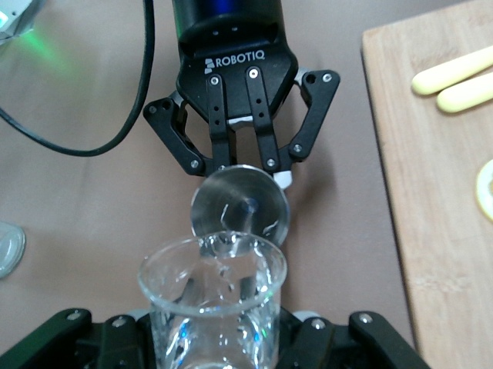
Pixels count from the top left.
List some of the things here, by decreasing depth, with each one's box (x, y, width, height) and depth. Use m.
- clear plastic lid: [0, 221, 25, 57]; 0.379 m
- yellow stick: [411, 46, 82, 49]; 0.236 m
- wooden cutting board: [363, 0, 130, 368]; 0.223 m
- yellow stick: [437, 72, 56, 41]; 0.222 m

